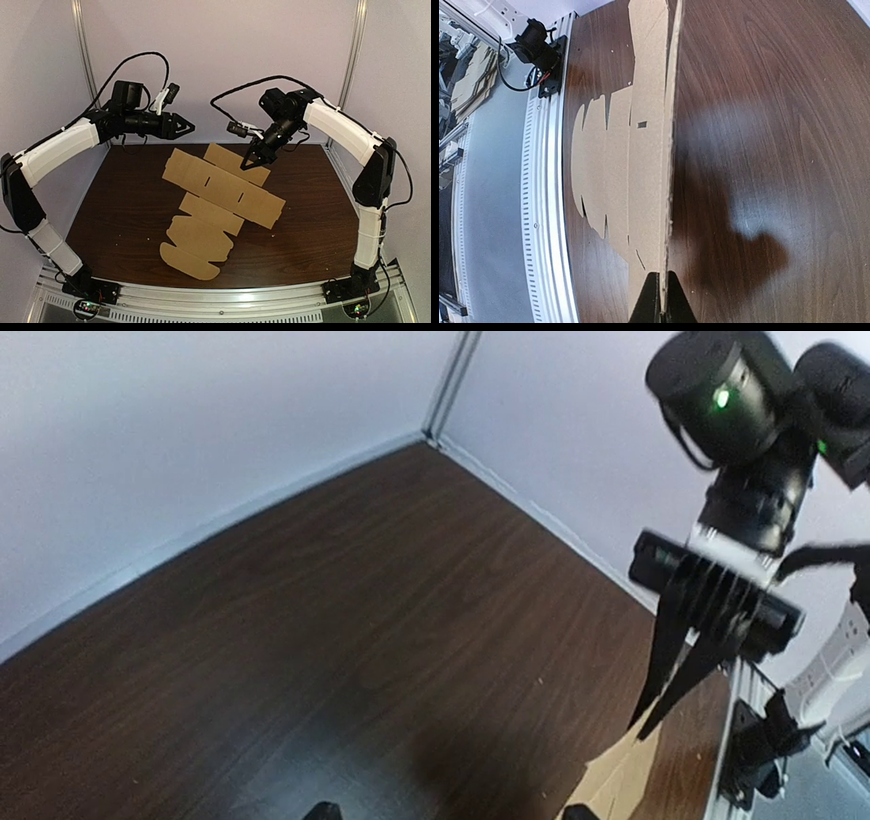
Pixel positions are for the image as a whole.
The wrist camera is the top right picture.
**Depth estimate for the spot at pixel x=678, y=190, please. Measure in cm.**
34 centimeters

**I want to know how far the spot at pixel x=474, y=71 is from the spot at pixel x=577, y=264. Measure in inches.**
33 inches

